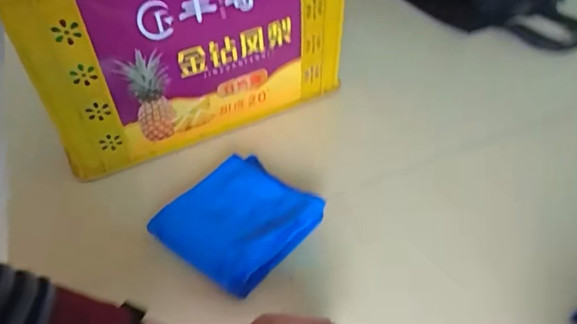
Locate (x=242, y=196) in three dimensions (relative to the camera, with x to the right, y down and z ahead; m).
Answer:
(-0.060, 0.045, 0.610)

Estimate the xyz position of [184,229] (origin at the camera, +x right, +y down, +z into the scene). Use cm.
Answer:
(-12.7, 8.3, 58.3)

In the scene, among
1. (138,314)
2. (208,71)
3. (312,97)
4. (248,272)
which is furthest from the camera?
(312,97)

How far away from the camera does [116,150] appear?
0.685 m

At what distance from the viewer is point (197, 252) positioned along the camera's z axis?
560 mm

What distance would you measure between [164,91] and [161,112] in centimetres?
3.6

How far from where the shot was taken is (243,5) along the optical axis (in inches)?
24.87

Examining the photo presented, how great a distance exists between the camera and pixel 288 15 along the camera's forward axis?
68.3cm

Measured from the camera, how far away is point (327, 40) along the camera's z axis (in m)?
0.755

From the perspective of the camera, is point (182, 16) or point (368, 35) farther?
point (368, 35)

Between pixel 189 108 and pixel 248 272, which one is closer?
pixel 248 272

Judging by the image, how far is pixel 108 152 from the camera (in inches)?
26.84

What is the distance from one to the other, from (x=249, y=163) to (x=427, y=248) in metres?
0.274

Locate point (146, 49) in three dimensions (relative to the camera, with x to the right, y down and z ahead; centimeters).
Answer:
(-18.0, -14.3, 60.2)

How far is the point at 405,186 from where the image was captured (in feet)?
2.209

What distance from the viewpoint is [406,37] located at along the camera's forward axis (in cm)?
94.6

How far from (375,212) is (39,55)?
0.472m

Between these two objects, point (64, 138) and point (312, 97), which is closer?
point (64, 138)

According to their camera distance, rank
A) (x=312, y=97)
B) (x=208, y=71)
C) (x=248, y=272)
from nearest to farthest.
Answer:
(x=248, y=272) → (x=208, y=71) → (x=312, y=97)

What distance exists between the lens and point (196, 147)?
0.742m

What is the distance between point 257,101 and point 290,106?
0.070m

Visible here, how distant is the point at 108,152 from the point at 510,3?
97.5cm

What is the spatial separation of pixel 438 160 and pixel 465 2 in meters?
0.598
